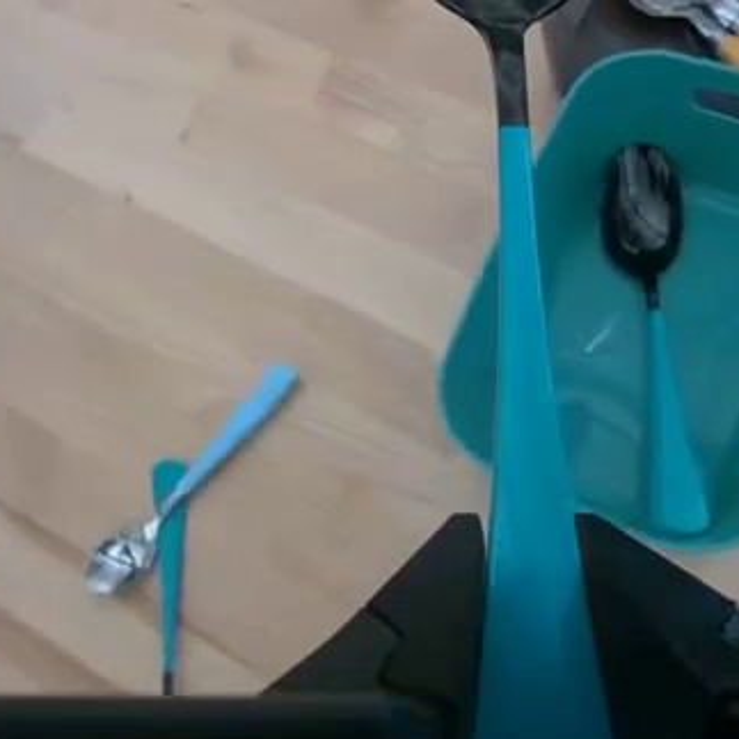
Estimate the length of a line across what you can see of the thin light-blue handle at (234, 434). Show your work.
True size: about 9.9 cm
Opposite edges: (175, 507), (292, 366)
Apparent size = sqrt((292 - 175)^2 + (507 - 366)^2) = 183 px
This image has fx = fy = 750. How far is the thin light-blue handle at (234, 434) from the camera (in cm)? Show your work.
Depth = focal length * true size / apparent size = 750 * 9.9 / 183 = 40.6 cm
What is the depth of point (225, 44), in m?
0.47
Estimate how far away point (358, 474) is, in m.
0.39
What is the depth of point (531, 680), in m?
0.08
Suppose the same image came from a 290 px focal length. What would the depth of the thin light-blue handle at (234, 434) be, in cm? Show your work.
Depth = focal length * true size / apparent size = 290 * 9.9 / 183 = 15.7 cm
